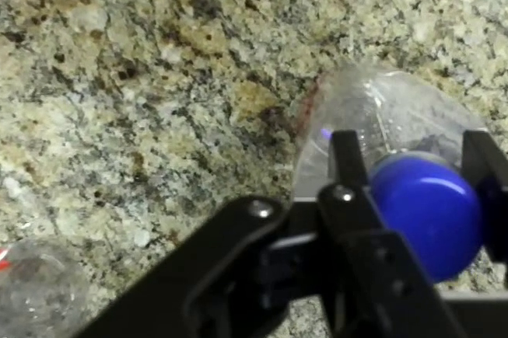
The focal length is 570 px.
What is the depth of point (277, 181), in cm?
32.8
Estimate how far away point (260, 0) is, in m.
0.310
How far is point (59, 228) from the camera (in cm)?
31.9
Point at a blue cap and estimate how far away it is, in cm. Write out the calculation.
Position in the image: (428, 204)
Edges: (388, 159), (473, 258)
Span in pixels = √((473 - 388)² + (258 - 159)²) = 130 px
Actual span ≈ 3.3 cm
Distance = focal length · actual span / span in pixels = 570 · 3.3 / 130 = 14.5 cm
